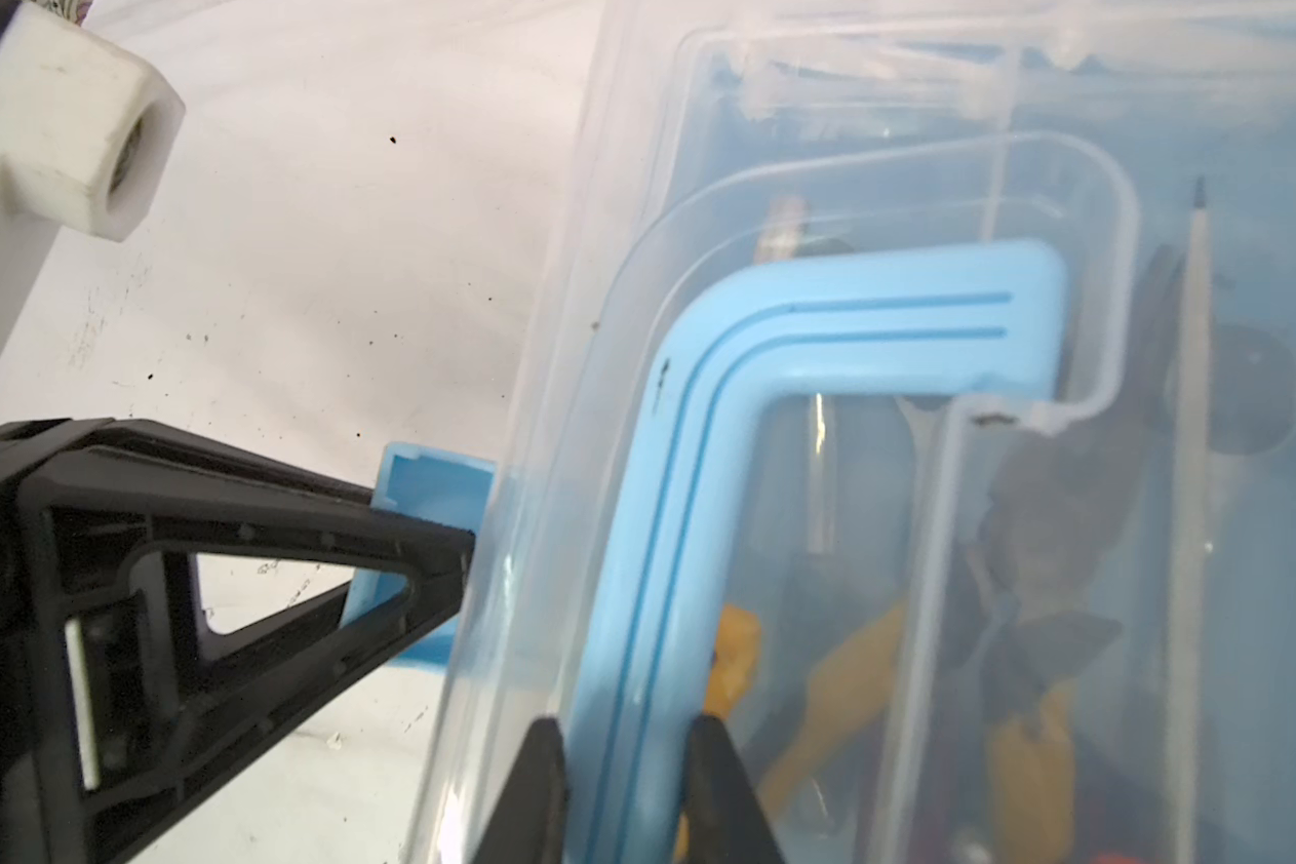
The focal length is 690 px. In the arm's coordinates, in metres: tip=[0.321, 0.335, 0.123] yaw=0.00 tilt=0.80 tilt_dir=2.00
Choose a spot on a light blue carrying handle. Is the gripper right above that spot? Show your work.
Light blue carrying handle: pixel (937, 321)
Going straight down, the gripper lands at: (612, 765)
Offset right in the picture ≈ 0.046 m
Offset up in the picture ≈ 0.054 m
Picture right, in the arm's axes = (cos(yaw), sin(yaw)) = (cos(0.00), sin(0.00)) = (1.000, 0.000)
Picture up, in the arm's axes = (-sin(yaw), cos(yaw)) = (0.000, 1.000)
Move = offset right × picture right + offset up × picture up = 0.046 × (1.000, 0.000) + 0.054 × (0.000, 1.000) = (0.046, 0.054) m
New position = tip + move = (0.321, 0.335) + (0.046, 0.054) = (0.367, 0.389) m
Length of the move = √(0.046² + 0.054²) = 0.071 m
Lined up (within 0.02 m)? 0.071 ≥ 0.02, so no
